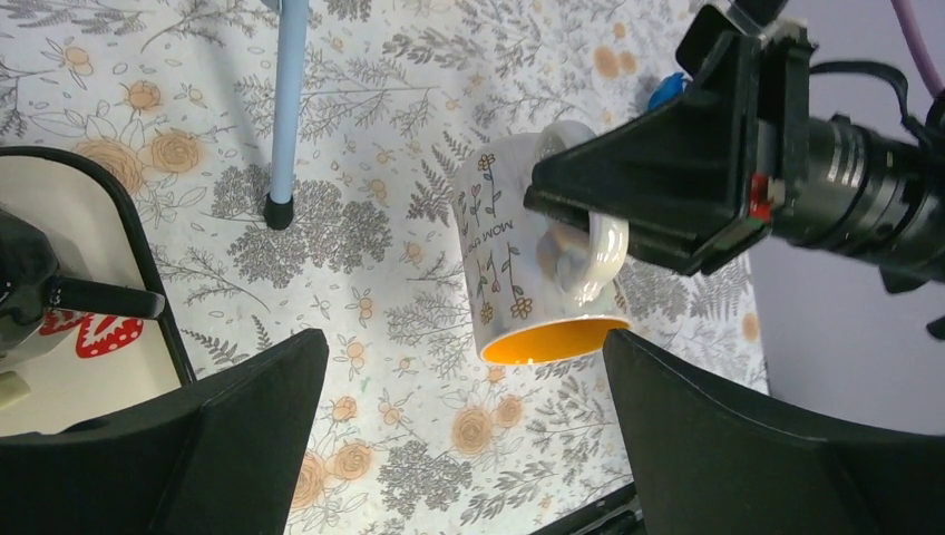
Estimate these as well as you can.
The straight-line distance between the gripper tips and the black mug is 18.8 centimetres.
